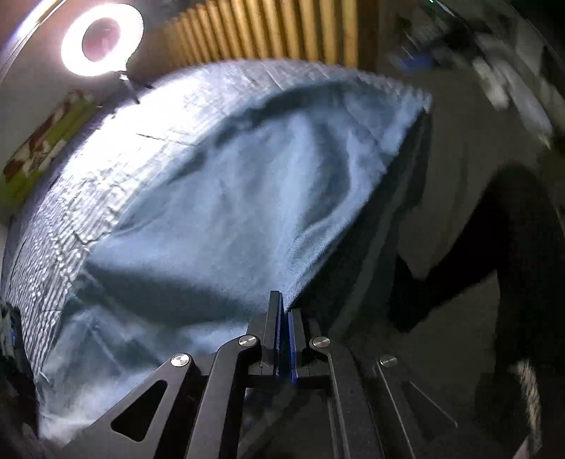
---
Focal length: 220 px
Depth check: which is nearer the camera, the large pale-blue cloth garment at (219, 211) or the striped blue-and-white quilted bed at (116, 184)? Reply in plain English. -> Closer: the large pale-blue cloth garment
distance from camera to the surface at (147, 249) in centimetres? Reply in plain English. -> It's about 18.8 cm away.
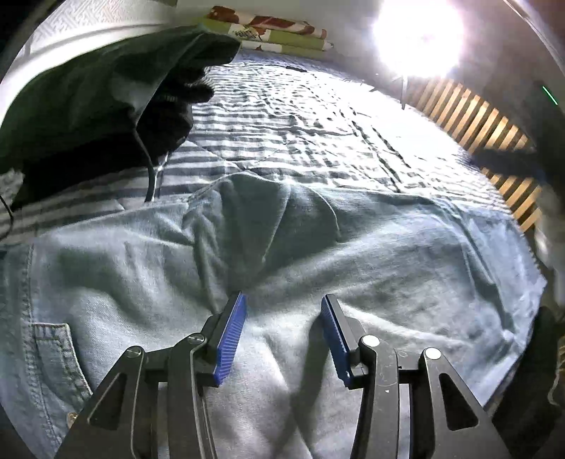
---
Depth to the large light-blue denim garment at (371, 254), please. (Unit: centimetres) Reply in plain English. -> I'd estimate 14.5 cm.
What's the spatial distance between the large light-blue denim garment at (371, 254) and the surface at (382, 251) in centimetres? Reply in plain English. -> About 1.1 cm.
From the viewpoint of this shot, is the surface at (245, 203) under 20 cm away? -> Yes.
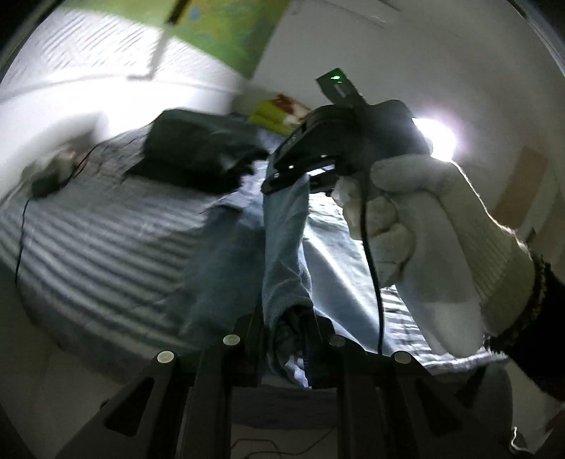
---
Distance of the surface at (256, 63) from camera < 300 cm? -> Yes.
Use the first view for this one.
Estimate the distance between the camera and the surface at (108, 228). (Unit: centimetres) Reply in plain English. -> 24.0 cm or so.
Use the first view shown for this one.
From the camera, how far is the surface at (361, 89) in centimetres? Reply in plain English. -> Looks like 30.8 cm.
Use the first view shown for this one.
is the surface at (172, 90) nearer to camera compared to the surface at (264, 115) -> No.
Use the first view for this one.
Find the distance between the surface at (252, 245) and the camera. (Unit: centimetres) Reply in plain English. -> The camera is 17.8 cm from the surface at (252, 245).
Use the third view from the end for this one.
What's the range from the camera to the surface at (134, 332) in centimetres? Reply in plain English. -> Around 15.0 cm.
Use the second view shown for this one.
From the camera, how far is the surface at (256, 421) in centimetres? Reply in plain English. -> Approximately 7.9 cm.
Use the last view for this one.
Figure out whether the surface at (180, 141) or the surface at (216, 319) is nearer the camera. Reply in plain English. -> Pretty sure it's the surface at (216, 319).
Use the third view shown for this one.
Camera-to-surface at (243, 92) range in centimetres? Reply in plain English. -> Roughly 157.9 cm.
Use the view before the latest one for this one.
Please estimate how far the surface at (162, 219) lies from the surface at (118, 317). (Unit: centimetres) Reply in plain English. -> The distance is about 6.8 cm.
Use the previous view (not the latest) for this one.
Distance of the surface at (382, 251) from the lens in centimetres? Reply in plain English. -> Its depth is about 14.8 cm.
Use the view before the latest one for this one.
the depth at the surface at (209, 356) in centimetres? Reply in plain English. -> About 7.0 cm from the camera.
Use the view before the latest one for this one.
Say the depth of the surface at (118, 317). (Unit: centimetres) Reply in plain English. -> About 8.7 cm from the camera.
